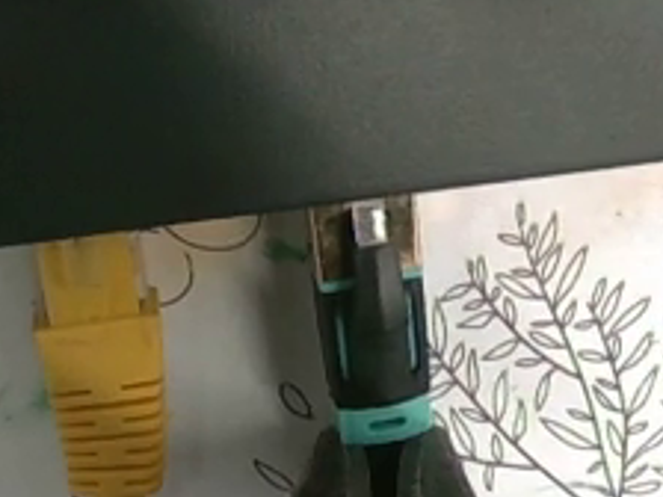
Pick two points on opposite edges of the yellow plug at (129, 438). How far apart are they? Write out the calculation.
Physical size ≈ 1.2 cm
Opposite edges: (63, 447), (168, 433)
Size in pixels = √((168 − 63)² + (447 − 433)²) = 106 px
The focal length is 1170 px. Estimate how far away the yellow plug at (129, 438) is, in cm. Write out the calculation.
Distance from the camera = focal length × physical size / size in pixels = 1170 × 1.2 / 106 = 13.2 cm
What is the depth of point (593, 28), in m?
0.110
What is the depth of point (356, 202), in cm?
11.3
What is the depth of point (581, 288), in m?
0.151
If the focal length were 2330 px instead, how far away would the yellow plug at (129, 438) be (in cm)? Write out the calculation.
Distance from the camera = focal length × physical size / size in pixels = 2330 × 1.2 / 106 = 26.4 cm
